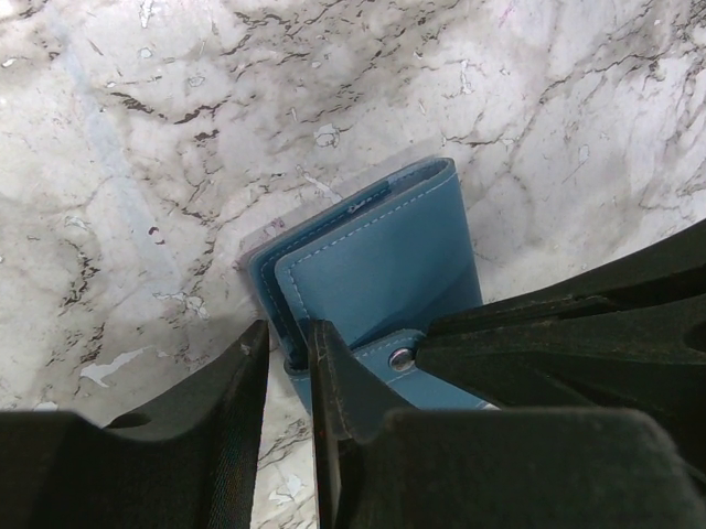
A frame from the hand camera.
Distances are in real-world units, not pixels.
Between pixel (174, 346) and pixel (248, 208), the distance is 0.05 meters.
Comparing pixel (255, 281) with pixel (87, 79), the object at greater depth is pixel (255, 281).
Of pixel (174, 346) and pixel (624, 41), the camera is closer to pixel (174, 346).
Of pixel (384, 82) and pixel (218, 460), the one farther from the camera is pixel (384, 82).
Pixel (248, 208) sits 0.15 meters from the camera.
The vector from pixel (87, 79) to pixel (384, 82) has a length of 0.09 meters.
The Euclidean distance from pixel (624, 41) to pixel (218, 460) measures 0.23 meters.
